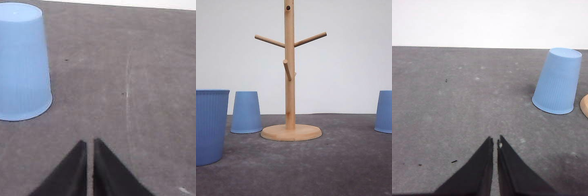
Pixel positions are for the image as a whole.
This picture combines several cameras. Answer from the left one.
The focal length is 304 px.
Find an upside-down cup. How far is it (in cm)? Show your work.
Location: (15, 60)
Endpoints: (15, 3), (15, 120)
Size in pixels = 120 - 3 = 117 px
Physical size: about 12.5 cm
Depth = focal length * physical size / size in pixels = 304 * 12.5 / 117 = 32.5 cm
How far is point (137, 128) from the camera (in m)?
0.335
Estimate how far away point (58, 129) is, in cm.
32.1
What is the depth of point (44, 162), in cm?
28.0
